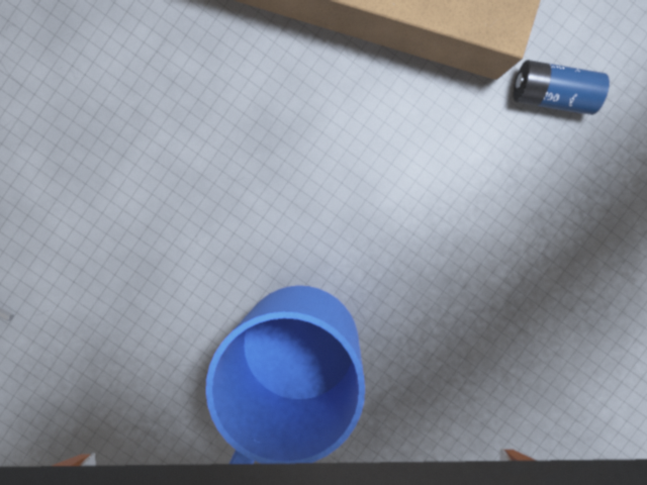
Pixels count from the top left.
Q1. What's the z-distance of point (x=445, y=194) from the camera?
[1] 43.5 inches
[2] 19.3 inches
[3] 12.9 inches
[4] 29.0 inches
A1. [3]

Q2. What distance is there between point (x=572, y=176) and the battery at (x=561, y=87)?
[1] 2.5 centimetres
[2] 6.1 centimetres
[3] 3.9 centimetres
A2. [2]

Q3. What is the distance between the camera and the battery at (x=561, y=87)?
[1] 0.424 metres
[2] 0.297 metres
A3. [2]

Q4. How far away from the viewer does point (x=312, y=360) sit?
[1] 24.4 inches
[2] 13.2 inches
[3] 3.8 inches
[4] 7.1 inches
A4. [2]

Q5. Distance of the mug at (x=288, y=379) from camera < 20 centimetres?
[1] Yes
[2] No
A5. [2]

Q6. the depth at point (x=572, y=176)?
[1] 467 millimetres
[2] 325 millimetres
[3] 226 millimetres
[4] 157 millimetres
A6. [2]

